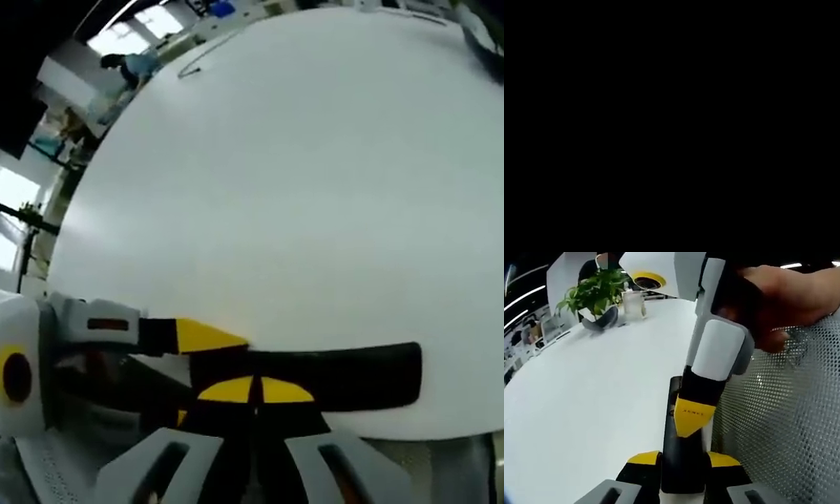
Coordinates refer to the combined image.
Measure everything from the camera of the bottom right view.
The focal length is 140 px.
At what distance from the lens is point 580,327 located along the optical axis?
0.698 m

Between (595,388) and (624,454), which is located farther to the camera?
(595,388)

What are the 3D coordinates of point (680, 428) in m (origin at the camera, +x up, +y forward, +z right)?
(-0.036, 0.092, 0.006)

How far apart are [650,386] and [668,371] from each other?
4.5 centimetres

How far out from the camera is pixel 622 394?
20.0 cm

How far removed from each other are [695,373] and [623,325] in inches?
21.63

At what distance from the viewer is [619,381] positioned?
0.224 metres

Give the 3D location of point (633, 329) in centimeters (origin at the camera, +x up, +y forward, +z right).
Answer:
(17.0, 44.5, -14.0)

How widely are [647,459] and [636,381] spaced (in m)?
0.151

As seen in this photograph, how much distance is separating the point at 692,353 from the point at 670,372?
16.6 cm

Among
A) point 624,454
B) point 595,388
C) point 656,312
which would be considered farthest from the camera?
point 656,312

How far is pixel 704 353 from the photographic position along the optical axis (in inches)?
2.47

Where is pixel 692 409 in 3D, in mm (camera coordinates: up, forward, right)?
(-19, 82, 13)

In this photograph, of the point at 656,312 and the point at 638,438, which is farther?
the point at 656,312

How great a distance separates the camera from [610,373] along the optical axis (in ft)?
0.809

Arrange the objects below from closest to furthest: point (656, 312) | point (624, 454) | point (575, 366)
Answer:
point (624, 454) → point (575, 366) → point (656, 312)

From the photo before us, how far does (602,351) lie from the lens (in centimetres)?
33.4

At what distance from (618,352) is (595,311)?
1.215ft

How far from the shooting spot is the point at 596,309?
0.486 m

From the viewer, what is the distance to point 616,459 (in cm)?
12.0

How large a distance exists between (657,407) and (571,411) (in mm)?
152

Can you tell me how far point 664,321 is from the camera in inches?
19.33

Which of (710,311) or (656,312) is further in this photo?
(656,312)
